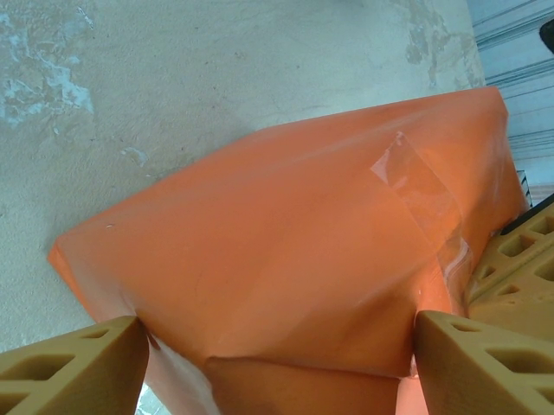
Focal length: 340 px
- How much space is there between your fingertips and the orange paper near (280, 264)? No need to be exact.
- It measures 3 cm.
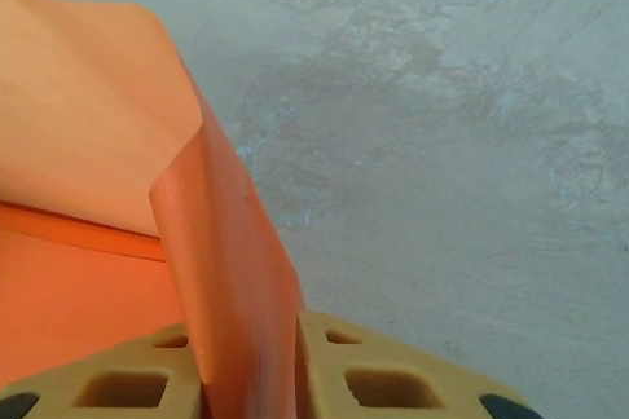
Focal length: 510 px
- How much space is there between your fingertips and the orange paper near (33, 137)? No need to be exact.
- It measures 7 cm.
